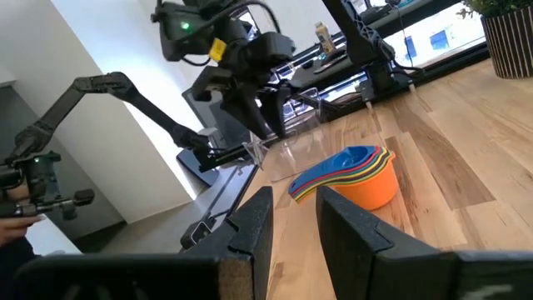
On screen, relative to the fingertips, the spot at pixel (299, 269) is lower.
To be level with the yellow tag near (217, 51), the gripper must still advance 33.3 centimeters.
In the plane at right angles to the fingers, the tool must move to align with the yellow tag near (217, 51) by 9.3 centimeters left and 5.4 centimeters up.
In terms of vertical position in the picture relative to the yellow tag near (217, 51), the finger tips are further down.
